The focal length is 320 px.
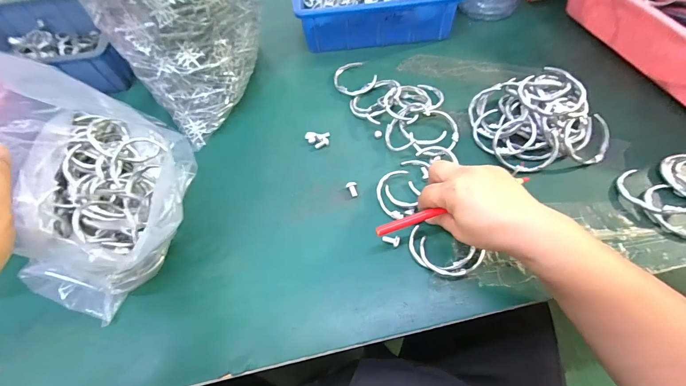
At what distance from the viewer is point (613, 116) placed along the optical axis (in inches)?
17.76

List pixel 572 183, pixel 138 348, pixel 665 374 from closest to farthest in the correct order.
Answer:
pixel 665 374, pixel 138 348, pixel 572 183

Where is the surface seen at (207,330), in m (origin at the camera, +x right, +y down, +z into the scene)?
(-0.134, 0.136, 0.317)

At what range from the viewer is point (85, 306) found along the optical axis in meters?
0.333

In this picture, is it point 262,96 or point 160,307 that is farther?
point 262,96

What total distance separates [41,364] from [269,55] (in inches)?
18.53

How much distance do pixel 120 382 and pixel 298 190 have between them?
252 millimetres

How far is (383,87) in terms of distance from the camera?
0.454 metres

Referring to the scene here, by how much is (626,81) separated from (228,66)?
54.0 cm

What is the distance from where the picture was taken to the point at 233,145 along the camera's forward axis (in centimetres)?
43.1

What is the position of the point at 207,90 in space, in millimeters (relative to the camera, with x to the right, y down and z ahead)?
(-176, -132, 414)

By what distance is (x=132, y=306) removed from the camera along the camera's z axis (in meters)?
0.333

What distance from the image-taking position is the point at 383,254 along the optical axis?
1.119 ft

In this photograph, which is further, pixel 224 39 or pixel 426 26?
pixel 426 26

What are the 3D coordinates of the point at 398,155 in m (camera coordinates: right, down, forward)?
(0.069, -0.047, 0.397)

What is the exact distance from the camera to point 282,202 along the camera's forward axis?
38.5cm

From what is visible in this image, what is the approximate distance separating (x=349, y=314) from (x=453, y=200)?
0.488 ft

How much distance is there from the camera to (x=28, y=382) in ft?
0.989

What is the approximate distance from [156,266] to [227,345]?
0.109 meters

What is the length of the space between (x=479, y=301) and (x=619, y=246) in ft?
0.522

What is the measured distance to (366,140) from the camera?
1.365ft

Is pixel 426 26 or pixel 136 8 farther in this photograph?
pixel 426 26

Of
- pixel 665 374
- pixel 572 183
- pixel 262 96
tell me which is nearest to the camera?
pixel 665 374
